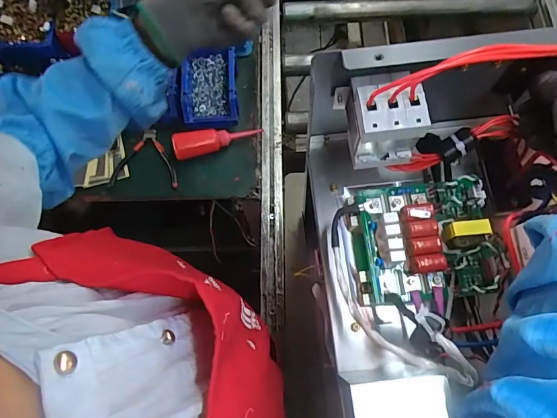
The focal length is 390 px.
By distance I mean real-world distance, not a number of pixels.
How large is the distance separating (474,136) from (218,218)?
0.867m

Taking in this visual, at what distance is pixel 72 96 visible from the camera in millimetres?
399

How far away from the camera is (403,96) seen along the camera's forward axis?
0.318 metres

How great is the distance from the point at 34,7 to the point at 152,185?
0.458 metres

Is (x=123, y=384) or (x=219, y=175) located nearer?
(x=123, y=384)

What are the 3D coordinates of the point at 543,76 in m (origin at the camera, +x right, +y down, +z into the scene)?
(0.235, -0.117, 0.343)

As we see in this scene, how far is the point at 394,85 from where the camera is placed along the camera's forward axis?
0.301 meters

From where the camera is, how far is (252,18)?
410 millimetres

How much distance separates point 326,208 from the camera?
17.13 inches

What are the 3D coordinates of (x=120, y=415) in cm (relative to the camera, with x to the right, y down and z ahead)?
(-7.8, 10.2, 19.1)

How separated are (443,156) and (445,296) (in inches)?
5.29

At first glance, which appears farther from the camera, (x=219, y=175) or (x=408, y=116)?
(x=219, y=175)

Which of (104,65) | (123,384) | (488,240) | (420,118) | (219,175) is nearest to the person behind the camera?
(123,384)

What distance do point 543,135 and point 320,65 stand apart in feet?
0.649

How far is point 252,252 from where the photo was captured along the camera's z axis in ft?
3.843

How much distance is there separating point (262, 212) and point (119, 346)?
0.525 m

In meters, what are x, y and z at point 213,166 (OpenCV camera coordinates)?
(-0.125, -0.081, 0.750)

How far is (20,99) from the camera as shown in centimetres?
39.5

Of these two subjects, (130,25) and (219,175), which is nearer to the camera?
(130,25)

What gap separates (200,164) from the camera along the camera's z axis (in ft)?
2.459

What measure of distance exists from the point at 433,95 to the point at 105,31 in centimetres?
34.9

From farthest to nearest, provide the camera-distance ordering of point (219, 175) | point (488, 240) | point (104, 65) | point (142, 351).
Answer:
point (219, 175), point (104, 65), point (488, 240), point (142, 351)

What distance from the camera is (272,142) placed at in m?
0.785
